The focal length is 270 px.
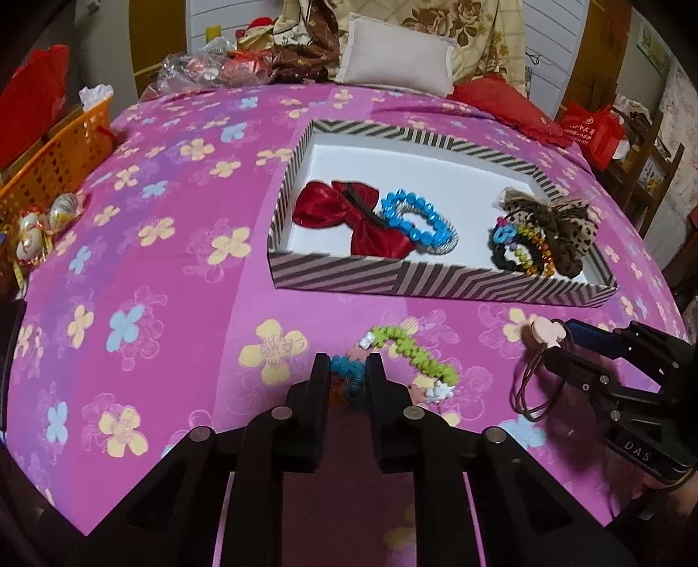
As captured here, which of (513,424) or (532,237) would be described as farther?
(532,237)

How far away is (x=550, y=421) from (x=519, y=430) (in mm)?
32

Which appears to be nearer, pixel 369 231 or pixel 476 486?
pixel 476 486

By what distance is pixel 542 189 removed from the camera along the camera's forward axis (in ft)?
0.936

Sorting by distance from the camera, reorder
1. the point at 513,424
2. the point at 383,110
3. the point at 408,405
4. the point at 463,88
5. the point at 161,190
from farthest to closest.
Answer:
the point at 463,88
the point at 383,110
the point at 161,190
the point at 513,424
the point at 408,405

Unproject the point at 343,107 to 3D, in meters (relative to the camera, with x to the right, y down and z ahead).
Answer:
(-0.010, -0.310, 0.369)

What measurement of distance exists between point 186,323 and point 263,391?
2.82 inches

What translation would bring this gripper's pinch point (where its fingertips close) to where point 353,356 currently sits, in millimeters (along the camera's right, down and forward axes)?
(2, 2, 24)

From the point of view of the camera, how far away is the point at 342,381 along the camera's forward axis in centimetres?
13.9

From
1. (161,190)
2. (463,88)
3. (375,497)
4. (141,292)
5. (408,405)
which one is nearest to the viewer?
(408,405)

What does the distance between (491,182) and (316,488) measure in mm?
371

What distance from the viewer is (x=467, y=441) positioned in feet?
0.216

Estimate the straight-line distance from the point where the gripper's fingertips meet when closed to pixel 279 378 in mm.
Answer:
43

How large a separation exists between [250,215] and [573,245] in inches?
13.20

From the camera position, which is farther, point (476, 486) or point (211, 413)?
point (211, 413)

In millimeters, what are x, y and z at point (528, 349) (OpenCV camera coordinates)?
(134, 42, 166)

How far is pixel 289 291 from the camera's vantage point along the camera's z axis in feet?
0.579

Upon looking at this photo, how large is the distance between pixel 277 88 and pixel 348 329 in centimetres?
64.4

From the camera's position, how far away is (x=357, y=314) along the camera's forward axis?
0.171 meters

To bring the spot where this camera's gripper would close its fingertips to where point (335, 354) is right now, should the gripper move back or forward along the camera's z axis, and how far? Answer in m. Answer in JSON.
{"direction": "forward", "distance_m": 0.024}

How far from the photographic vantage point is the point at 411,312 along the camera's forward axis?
0.176 m

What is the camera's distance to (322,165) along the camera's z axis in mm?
268

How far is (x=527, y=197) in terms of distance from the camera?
0.239 m

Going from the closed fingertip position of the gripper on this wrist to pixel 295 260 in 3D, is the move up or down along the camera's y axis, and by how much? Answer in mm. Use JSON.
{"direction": "up", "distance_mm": 54}

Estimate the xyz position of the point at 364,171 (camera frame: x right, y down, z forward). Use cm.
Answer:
(1.6, -13.0, 26.6)

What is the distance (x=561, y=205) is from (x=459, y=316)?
21.5cm

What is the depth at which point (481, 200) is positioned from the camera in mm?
265
